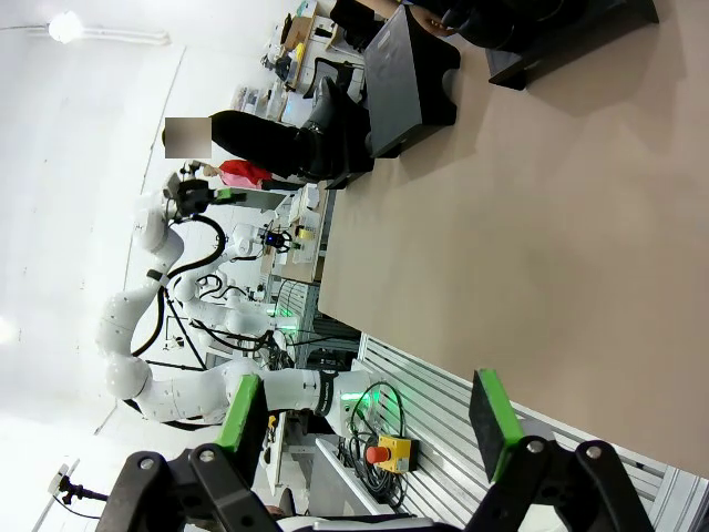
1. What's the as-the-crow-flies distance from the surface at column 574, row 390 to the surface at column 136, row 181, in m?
5.28
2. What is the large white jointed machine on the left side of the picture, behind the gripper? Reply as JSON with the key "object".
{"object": "robot arm"}
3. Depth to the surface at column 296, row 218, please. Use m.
2.53
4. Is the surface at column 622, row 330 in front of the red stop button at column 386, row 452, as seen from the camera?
Yes.
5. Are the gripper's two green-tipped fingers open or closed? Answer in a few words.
Open, spread apart
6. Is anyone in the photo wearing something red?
Yes, a person in the background is wearing a red top.
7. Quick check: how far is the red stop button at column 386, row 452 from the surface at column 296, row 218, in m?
1.94
